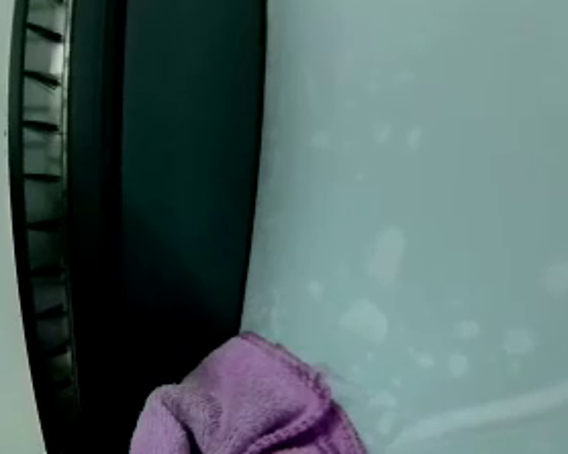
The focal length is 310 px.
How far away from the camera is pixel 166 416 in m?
0.084

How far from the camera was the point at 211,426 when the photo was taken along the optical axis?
86 millimetres

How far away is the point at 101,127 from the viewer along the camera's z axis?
0.326 ft

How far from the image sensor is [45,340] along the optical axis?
8.2 cm

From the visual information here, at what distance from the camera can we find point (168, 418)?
0.276 ft
